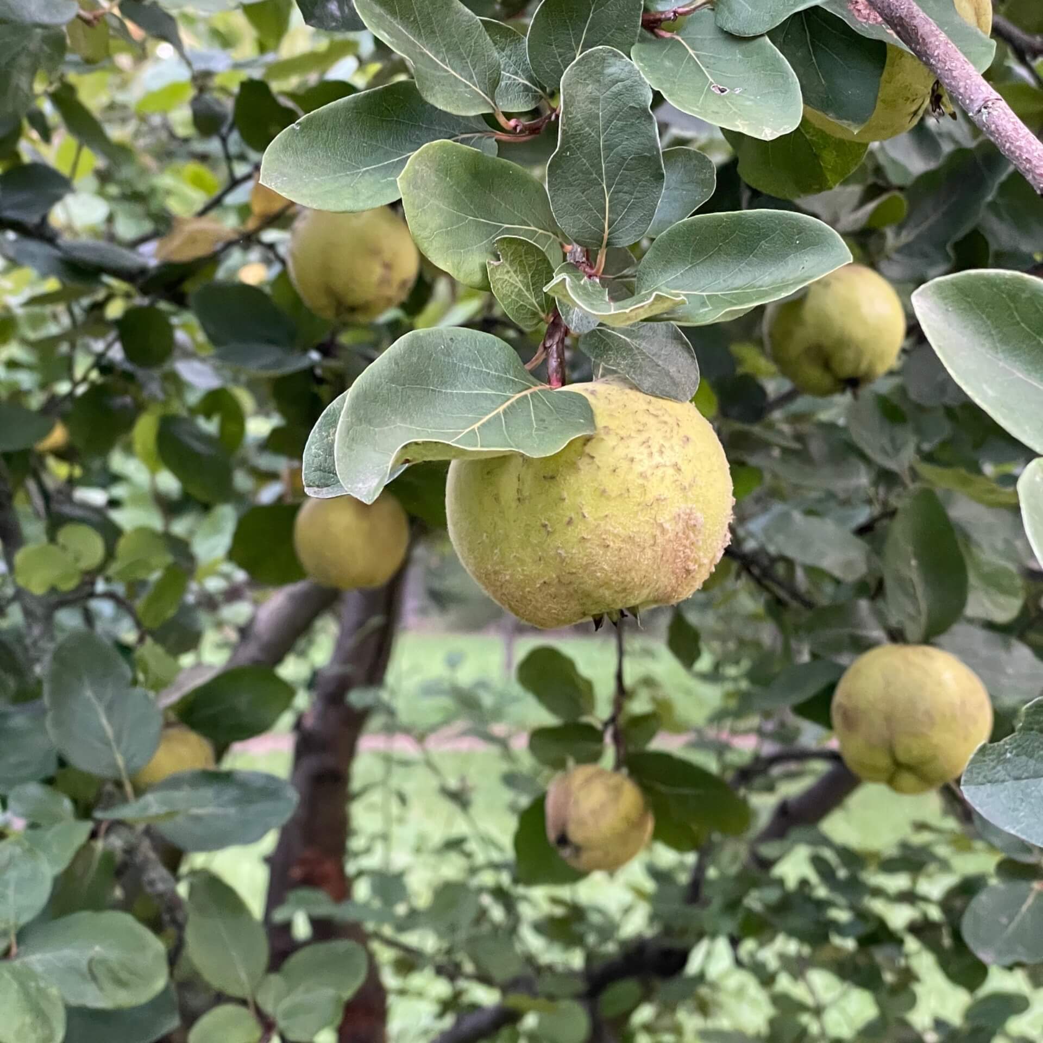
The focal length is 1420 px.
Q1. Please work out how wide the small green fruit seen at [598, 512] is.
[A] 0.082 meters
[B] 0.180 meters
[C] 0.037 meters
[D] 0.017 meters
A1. A

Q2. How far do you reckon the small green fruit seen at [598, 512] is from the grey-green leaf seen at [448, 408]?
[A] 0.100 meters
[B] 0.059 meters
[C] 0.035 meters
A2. B

